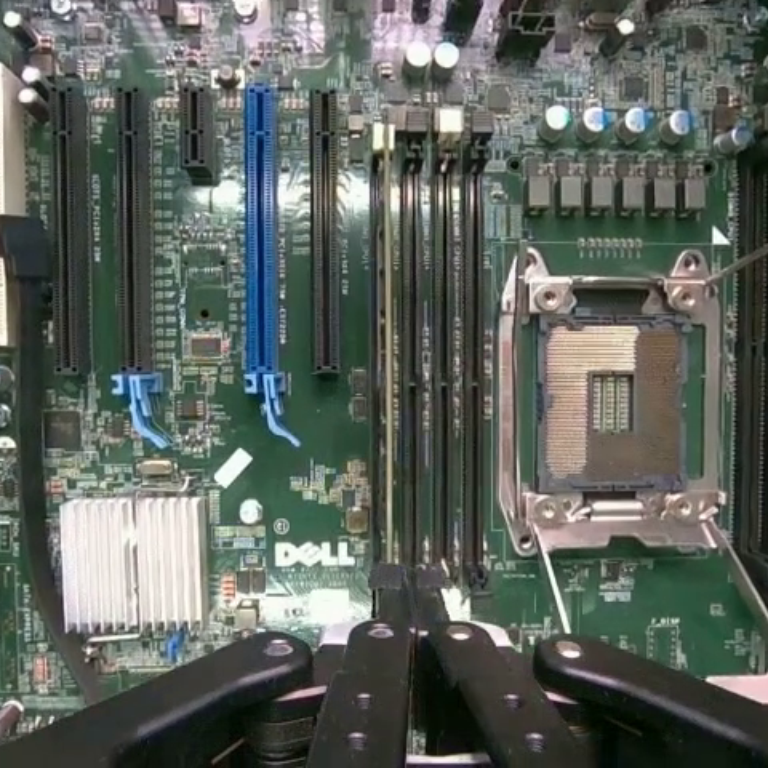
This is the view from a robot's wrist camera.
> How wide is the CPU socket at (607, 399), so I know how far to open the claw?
77 millimetres
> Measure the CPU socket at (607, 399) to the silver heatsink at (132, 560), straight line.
164 millimetres
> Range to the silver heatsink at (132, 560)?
201 millimetres
